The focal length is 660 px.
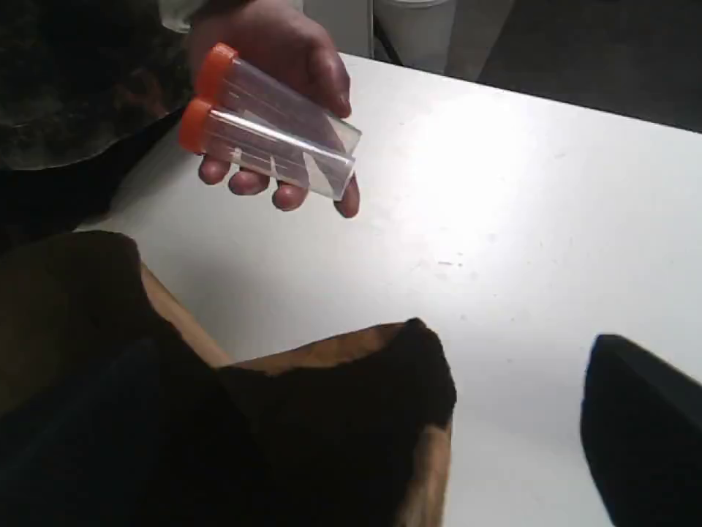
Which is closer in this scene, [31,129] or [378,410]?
[378,410]

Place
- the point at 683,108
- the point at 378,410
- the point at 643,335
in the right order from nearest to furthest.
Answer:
the point at 378,410 < the point at 643,335 < the point at 683,108

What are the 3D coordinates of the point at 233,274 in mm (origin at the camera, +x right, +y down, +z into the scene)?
(-97, 9, 547)

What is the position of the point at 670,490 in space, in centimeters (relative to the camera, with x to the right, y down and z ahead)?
(4.4, 3.1, 9.3)

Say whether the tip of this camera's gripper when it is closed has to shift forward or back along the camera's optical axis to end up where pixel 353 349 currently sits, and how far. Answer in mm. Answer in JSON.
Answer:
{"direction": "forward", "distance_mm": 98}

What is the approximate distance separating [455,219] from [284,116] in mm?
246

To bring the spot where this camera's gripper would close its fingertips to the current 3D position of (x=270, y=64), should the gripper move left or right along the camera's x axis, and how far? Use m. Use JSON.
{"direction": "left", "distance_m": 0.053}

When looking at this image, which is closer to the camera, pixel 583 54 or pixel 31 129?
pixel 31 129

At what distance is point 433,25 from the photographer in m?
1.472

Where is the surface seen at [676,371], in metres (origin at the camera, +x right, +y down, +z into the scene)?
(0.051, 0.017, 0.104)

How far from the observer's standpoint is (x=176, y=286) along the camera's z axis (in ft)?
1.781

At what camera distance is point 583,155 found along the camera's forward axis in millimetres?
608

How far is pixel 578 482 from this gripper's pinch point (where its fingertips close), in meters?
0.360

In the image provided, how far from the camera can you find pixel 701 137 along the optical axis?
614 mm

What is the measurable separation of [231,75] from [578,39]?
1.770 meters

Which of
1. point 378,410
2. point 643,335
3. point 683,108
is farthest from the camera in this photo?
point 683,108

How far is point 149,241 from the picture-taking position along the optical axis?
0.574m

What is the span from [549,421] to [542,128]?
301mm

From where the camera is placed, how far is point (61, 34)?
1.634ft

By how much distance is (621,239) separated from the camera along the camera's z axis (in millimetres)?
547

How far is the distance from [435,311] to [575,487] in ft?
0.510

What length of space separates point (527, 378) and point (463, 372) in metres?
0.046

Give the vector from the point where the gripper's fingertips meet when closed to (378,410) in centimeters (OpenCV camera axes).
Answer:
(0.5, 2.6, 9.8)

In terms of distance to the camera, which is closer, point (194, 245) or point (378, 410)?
point (378, 410)

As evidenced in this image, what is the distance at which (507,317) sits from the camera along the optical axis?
508 millimetres

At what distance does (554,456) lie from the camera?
44.3 centimetres

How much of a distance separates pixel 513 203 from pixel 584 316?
0.124m
